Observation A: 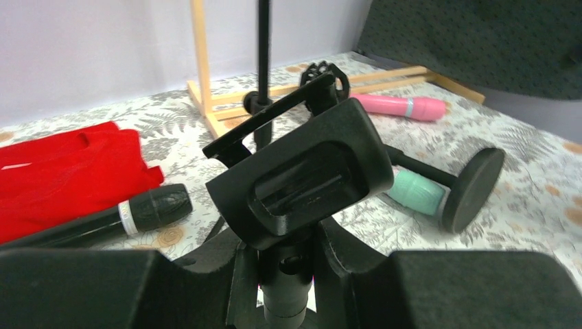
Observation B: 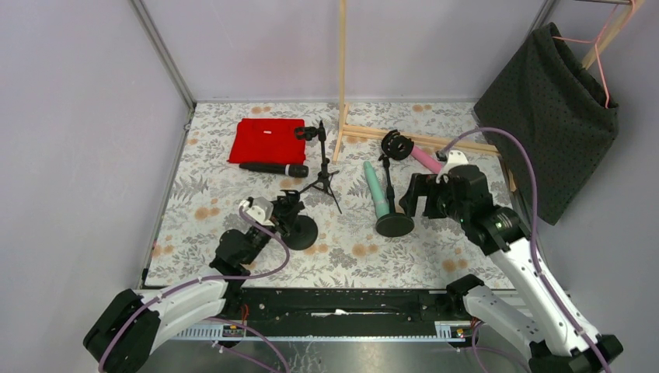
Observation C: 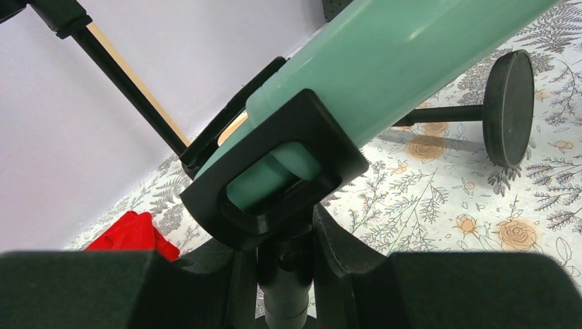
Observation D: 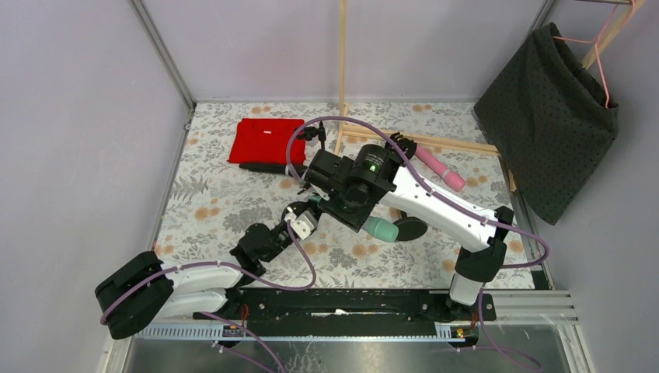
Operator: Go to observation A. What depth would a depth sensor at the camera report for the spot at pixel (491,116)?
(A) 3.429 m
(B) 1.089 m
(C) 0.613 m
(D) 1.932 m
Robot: C
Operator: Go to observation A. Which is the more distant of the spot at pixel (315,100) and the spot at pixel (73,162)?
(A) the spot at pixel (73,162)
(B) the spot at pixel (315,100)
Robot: A
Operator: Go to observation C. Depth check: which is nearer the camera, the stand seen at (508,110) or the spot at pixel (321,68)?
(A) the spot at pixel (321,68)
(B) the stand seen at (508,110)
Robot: A
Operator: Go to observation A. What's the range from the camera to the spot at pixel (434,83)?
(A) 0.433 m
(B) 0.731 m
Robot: B
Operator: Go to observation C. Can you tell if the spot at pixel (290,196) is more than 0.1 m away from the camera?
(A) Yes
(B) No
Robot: B
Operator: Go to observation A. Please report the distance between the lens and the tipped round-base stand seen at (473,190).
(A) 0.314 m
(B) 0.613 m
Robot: A
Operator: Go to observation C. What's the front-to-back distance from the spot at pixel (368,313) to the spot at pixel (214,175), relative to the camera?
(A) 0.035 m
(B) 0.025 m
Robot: B
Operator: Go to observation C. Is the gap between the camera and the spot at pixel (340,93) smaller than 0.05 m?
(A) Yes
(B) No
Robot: B
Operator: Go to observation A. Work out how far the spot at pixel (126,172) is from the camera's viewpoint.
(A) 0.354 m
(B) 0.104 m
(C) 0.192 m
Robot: A
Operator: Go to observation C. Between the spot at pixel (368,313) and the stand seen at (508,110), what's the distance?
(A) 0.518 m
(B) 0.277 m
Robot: B
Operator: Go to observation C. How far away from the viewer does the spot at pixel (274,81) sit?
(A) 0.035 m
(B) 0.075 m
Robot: B
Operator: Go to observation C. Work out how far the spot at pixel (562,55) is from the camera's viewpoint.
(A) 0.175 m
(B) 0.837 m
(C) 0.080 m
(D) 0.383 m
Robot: D
